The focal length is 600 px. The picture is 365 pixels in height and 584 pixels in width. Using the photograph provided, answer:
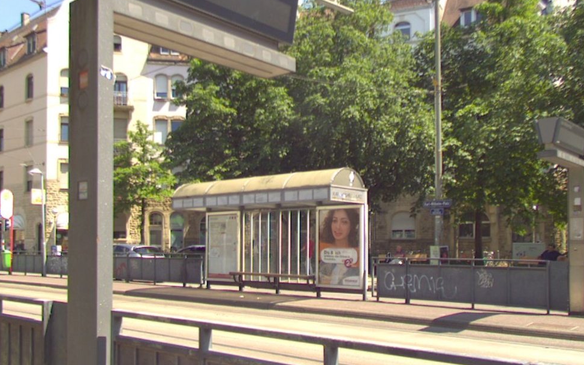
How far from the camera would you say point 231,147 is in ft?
111

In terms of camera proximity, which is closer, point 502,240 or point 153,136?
point 502,240

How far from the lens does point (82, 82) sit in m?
3.30

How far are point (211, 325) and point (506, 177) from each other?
1714 centimetres

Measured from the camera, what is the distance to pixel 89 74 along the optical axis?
331cm

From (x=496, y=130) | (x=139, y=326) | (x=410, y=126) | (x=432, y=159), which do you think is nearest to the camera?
(x=139, y=326)

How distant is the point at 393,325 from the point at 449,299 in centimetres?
216

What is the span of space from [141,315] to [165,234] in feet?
110

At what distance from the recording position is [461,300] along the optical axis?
470 inches

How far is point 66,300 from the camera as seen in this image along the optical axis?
1538 centimetres

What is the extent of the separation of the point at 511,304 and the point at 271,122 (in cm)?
1652

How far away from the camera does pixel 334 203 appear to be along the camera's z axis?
14.1 m

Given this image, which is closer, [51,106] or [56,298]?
[56,298]

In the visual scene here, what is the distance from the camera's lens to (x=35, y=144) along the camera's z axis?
44.3 metres

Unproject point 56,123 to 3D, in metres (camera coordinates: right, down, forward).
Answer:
(-17.43, -4.21, 43.67)

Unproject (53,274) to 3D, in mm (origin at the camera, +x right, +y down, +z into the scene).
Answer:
(-9041, 3378, 22018)

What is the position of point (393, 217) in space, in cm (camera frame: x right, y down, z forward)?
(735, 248, 4396)

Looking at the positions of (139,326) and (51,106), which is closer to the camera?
(139,326)

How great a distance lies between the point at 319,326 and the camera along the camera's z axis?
10535 mm

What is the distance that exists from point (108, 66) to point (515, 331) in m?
8.14

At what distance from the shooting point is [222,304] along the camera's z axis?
1357 centimetres

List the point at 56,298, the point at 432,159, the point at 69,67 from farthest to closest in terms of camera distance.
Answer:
the point at 432,159
the point at 56,298
the point at 69,67

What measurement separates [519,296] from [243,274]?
264 inches
